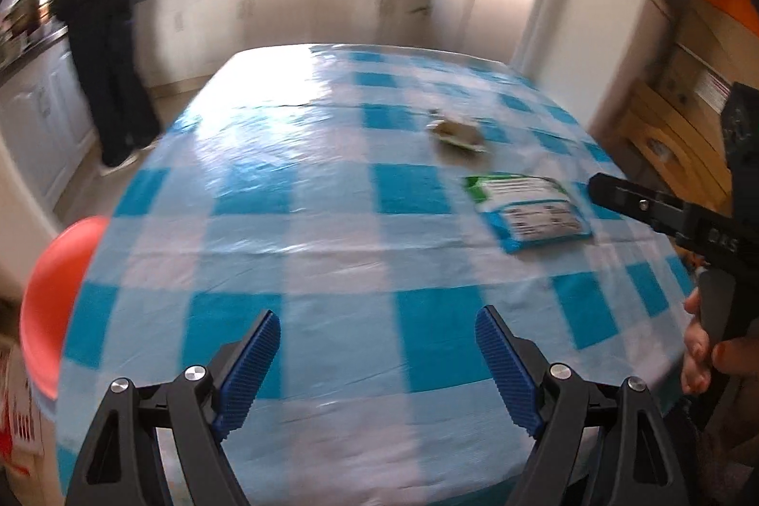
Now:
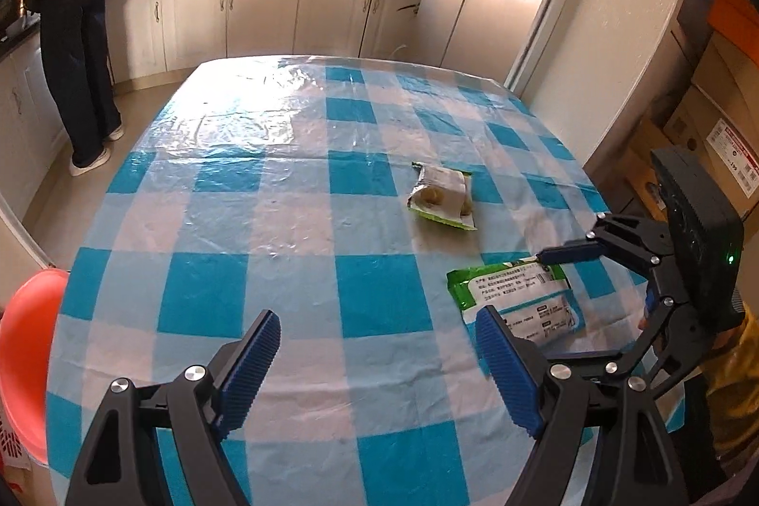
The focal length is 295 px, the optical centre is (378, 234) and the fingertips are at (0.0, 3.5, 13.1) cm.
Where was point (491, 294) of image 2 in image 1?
[501, 191]
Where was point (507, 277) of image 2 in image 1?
[516, 183]
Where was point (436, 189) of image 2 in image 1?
[449, 123]
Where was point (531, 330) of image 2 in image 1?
[540, 222]
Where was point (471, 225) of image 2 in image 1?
[482, 149]
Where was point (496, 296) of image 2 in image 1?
[506, 193]
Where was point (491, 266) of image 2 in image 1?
[501, 176]
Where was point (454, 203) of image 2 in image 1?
[466, 135]
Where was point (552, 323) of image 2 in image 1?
[560, 221]
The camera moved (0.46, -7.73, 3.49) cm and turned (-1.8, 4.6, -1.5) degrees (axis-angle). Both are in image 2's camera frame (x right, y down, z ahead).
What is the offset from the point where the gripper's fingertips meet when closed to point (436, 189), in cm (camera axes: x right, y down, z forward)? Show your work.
Same point in image 1: (449, 123)
Lens distortion: too large to triangulate
Depth by eye ~ 22.9 cm
Right of the camera = (x - centre x) * depth / focal length = (436 - 378) * 22.9 / 295 = 4.5 cm
Down from the camera = (y - centre y) * depth / focal length = (189 - 234) * 22.9 / 295 = -3.5 cm
Offset = (right, down, depth) - fingertips = (4.5, -3.5, 22.9) - (0.0, 3.5, 13.1) = (4.5, -7.0, 9.8) cm
Between the fingers? no
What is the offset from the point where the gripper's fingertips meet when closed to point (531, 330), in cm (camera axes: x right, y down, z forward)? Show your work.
Same point in image 1: (540, 222)
Lens distortion: too large to triangulate
Depth by eye ~ 17.1 cm
Right of the camera ~ 10.2 cm
Down from the camera ~ 6.4 cm
Offset = (right, down, depth) - fingertips = (10.2, 6.4, 17.1) - (0.0, 3.5, 13.1) = (10.2, 2.9, 4.0) cm
Between the fingers? no
